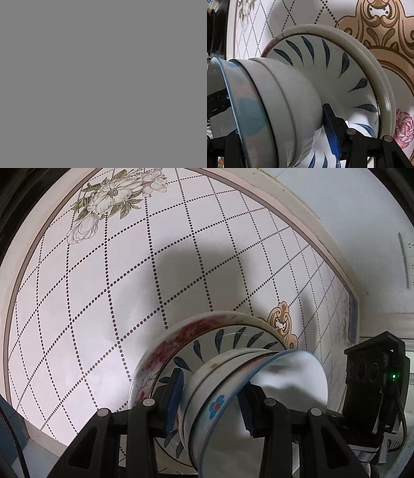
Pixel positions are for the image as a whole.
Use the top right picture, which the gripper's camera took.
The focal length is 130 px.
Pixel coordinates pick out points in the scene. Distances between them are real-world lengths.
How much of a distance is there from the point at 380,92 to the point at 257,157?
0.092m

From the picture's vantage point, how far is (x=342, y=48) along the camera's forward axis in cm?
10.0

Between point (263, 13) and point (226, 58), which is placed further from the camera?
point (226, 58)

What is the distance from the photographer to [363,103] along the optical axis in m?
0.106

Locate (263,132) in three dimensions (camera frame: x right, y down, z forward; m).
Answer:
(-0.026, 0.029, 0.069)

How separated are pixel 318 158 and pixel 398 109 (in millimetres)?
115

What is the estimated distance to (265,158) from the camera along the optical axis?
6.8cm

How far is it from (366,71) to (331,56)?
0.121 feet

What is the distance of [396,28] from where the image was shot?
0.101m

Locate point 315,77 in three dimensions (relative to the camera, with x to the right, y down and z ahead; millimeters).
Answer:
(5, -7, 135)

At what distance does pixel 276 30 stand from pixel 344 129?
199mm

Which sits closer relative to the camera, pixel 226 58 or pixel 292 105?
pixel 292 105

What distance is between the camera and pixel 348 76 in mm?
109

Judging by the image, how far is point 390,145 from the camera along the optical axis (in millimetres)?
65

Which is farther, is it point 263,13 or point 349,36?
point 263,13

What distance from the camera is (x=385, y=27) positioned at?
108mm

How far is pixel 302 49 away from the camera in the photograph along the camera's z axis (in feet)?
0.444
